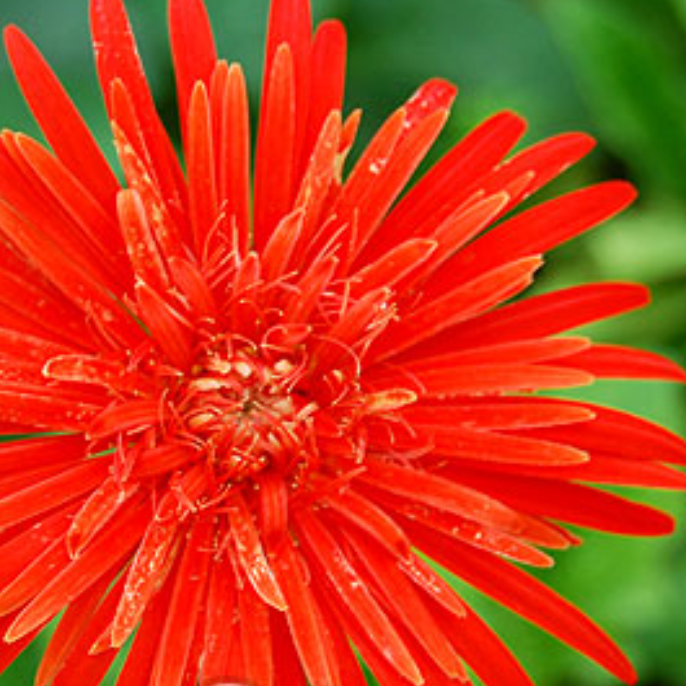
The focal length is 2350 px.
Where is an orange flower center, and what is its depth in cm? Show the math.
Position in the image: (247, 407)
Edge pixels: (208, 345), (286, 469)
Size in pixels = √((286 - 208)² + (469 - 345)²) = 146 px
True size ≈ 1.5 cm
Depth = focal length × true size / size in pixels = 2350 × 1.5 / 146 = 24.1 cm
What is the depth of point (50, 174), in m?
0.225
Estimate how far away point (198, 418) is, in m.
0.240
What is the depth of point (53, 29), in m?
0.347
